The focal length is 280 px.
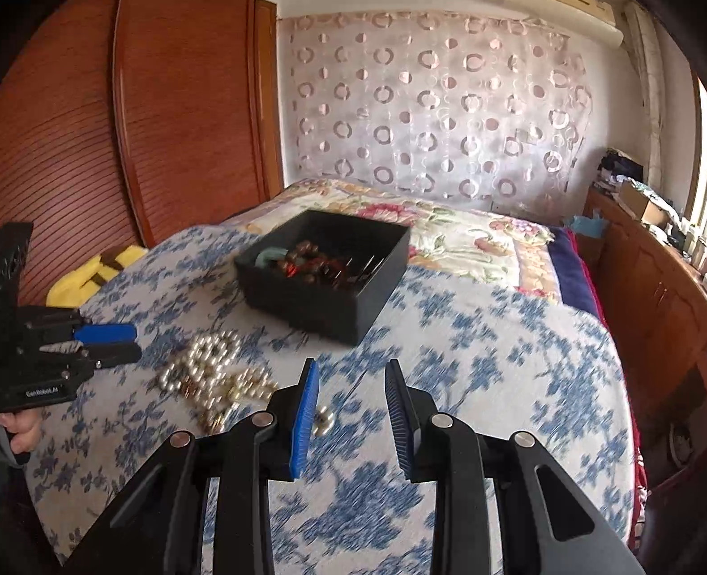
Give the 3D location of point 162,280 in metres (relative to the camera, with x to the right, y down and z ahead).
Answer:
(-0.263, -0.013, 0.314)

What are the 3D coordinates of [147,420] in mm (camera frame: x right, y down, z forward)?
(-166, 105, 157)

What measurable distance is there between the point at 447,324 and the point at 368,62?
6.922ft

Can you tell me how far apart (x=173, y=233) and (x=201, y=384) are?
966mm

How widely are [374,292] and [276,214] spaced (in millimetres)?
978

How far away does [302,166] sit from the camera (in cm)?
221.1

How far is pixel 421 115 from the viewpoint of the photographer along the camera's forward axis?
1.648 meters

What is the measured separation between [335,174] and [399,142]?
23.54 inches

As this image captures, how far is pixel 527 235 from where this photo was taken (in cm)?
105.4

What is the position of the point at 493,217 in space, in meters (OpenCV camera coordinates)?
(0.661, -0.336, 1.159)

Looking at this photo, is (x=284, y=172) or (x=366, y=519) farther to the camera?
(x=284, y=172)

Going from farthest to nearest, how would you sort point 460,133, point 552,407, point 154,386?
point 460,133
point 154,386
point 552,407

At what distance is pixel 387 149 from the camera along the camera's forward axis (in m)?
1.892

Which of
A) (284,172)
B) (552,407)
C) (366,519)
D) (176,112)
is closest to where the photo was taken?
(366,519)

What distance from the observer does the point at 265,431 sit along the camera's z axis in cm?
6.8

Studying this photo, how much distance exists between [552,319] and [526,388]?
107 mm

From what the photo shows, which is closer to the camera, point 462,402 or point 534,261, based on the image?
point 462,402

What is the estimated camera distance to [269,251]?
27.1 centimetres

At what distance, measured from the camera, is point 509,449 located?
0.063m

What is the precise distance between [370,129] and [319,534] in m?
2.190

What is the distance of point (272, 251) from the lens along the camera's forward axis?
27.4 cm

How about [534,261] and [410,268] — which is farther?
[534,261]

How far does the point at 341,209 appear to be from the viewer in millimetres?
1245
